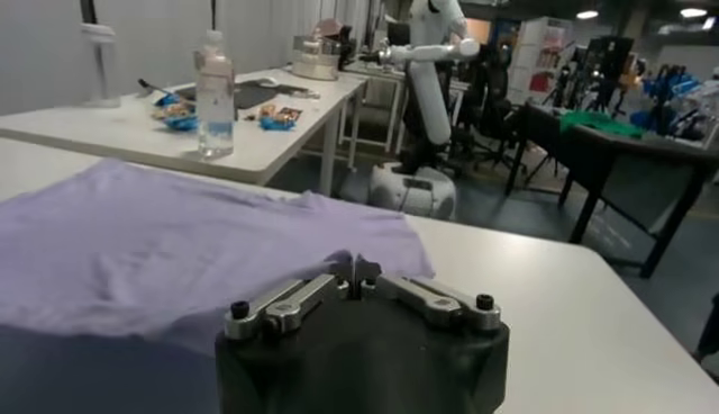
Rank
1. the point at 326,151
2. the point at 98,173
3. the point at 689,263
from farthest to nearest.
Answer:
the point at 689,263 → the point at 326,151 → the point at 98,173

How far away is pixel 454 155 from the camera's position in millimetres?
3860

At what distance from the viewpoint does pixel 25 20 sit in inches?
59.81

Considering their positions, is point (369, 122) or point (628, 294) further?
point (369, 122)

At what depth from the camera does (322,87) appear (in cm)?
195.5

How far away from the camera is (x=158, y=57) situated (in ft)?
7.596

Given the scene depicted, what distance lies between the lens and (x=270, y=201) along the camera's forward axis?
0.591 m

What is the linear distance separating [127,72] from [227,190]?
1997 millimetres

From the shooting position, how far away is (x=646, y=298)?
6.493ft

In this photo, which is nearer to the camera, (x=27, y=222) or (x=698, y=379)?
(x=698, y=379)

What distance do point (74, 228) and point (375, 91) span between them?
490.5 cm

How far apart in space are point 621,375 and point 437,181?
2.051m

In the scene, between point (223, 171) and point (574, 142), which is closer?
point (223, 171)

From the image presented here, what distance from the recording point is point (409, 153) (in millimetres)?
2493

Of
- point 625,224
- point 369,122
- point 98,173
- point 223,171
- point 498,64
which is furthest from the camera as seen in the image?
point 369,122

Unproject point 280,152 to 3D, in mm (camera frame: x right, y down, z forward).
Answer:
(-190, -134, 849)

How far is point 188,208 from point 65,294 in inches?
8.25

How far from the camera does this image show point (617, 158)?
6.443 feet

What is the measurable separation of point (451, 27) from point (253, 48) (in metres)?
2.423

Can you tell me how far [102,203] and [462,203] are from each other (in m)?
2.611

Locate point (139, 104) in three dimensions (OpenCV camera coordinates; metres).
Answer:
(-0.642, -0.307, 1.061)

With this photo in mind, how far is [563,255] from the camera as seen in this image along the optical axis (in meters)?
0.575

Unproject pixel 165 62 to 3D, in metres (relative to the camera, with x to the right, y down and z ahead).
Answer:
(-1.282, -0.962, 2.394)
